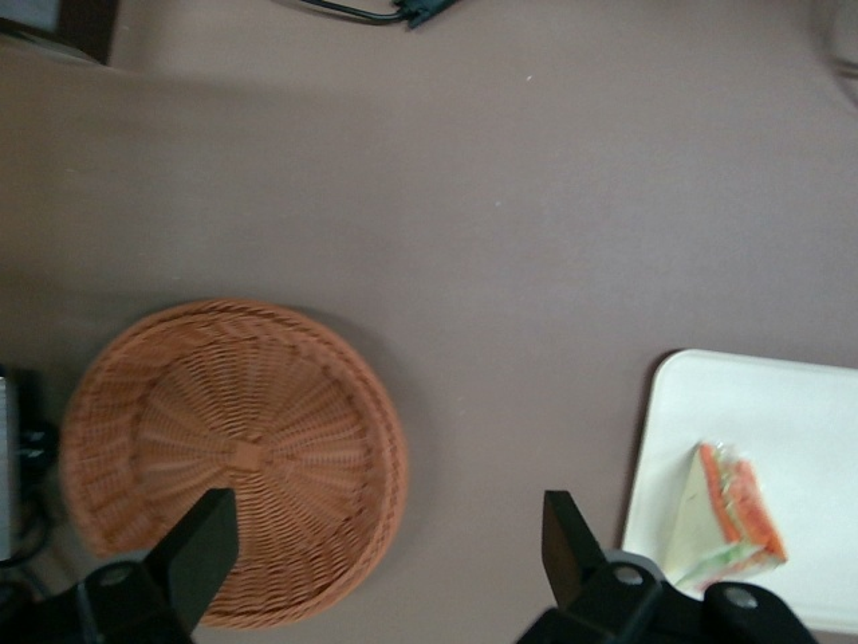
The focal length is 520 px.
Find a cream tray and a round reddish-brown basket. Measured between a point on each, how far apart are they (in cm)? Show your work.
Cream tray: at (791, 416), depth ≈ 50.2 cm
Round reddish-brown basket: at (235, 450), depth ≈ 47.4 cm
Difference across the image ≈ 53.0 cm
Depth difference = 50.2 - 47.4 = 2.8 cm
Straight-line distance = √(difference across the image² + depth difference²) = √(53.0² + 2.8²) = 53.1 cm
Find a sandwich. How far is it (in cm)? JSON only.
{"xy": [731, 517], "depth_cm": 43.1}
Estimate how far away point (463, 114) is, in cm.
46.0
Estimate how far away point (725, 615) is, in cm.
9.0
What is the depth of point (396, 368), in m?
0.487
